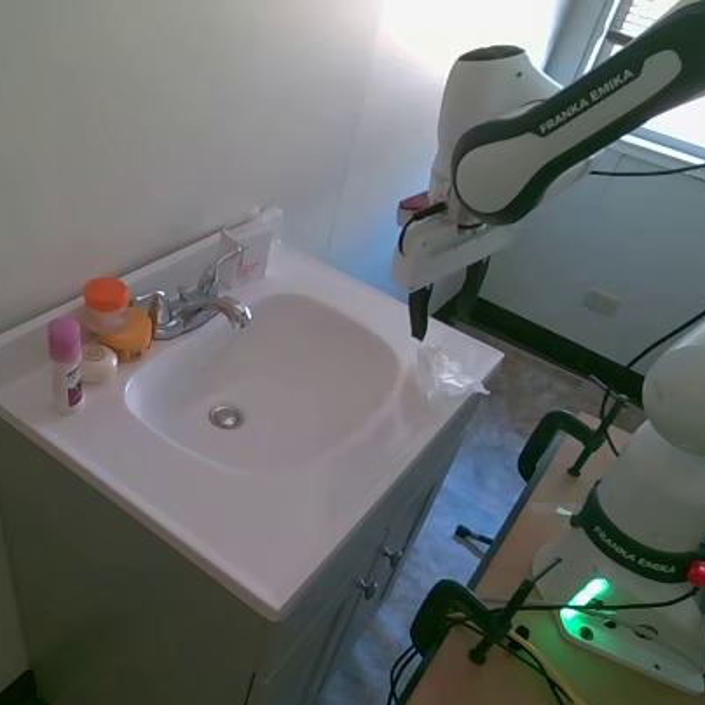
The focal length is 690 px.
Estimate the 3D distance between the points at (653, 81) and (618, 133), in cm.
4.5
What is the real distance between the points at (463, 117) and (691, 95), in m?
0.236
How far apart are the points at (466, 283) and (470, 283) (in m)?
0.006
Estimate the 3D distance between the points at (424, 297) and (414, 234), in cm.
10.1
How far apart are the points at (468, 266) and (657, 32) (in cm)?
40.1
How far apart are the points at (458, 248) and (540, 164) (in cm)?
22.3
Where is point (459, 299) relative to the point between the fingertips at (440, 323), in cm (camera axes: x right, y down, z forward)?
2.9, -3.5, 0.6
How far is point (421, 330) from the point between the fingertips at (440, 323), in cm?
5.2
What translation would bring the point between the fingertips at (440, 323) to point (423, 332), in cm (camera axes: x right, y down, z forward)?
-3.3, 1.7, -3.7
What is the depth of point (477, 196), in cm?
67.7
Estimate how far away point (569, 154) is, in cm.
61.2
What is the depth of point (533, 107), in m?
0.682
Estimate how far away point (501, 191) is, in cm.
65.8
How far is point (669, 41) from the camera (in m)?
0.534
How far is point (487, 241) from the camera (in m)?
0.883
